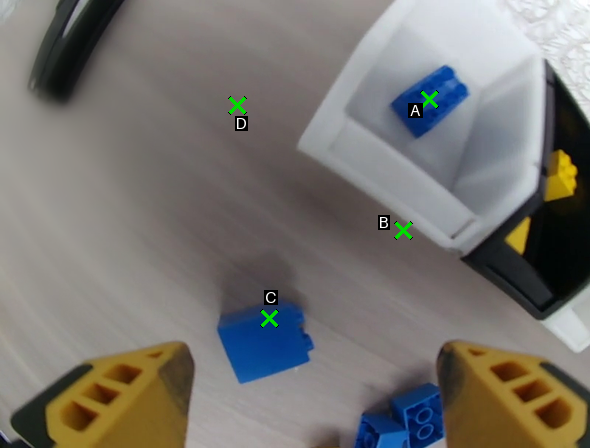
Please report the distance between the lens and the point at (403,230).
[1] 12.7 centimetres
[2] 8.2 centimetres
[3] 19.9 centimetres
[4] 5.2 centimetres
3
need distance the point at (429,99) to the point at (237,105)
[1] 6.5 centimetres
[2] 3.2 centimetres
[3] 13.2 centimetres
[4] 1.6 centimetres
3
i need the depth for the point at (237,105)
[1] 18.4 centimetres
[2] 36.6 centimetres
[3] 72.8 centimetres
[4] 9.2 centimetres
1
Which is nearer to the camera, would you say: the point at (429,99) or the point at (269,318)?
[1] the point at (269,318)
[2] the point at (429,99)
1
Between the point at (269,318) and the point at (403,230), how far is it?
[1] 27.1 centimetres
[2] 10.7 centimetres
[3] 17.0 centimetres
2
